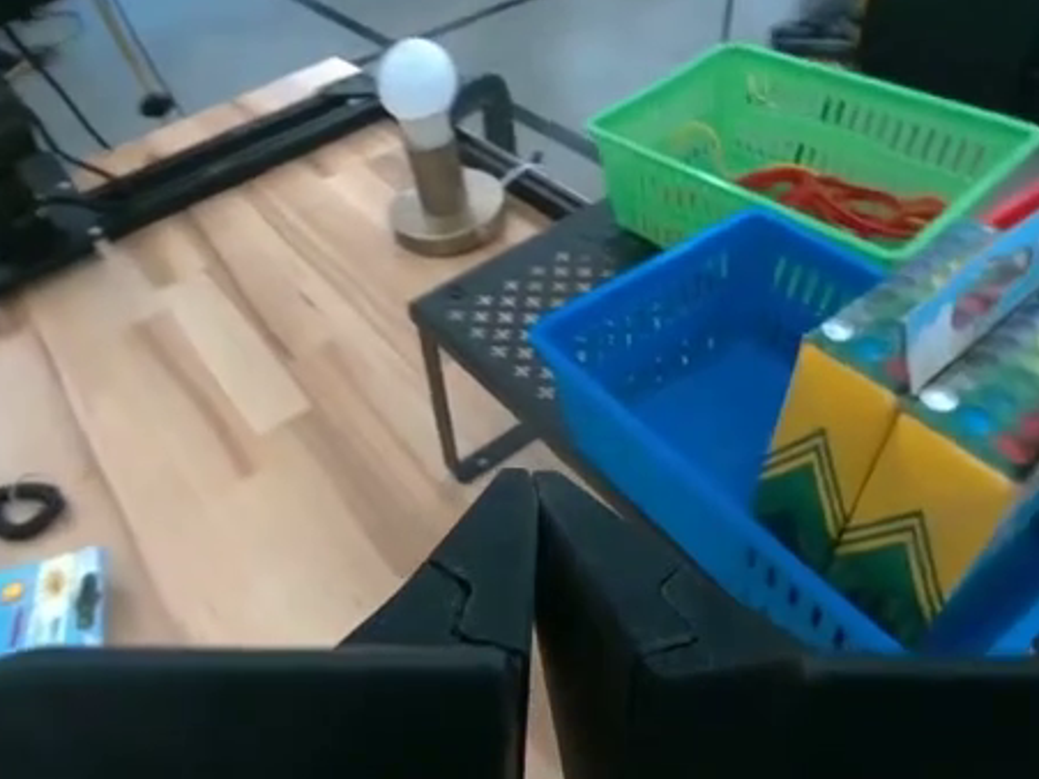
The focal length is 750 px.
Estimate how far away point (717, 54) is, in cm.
37.8
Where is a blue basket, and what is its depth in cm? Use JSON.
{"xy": [669, 346], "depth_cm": 28.4}
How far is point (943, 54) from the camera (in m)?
1.963
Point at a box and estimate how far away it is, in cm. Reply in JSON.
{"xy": [28, 607], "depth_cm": 39.1}
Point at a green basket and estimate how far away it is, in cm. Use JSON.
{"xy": [756, 109], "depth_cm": 38.1}
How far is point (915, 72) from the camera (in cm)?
205.2
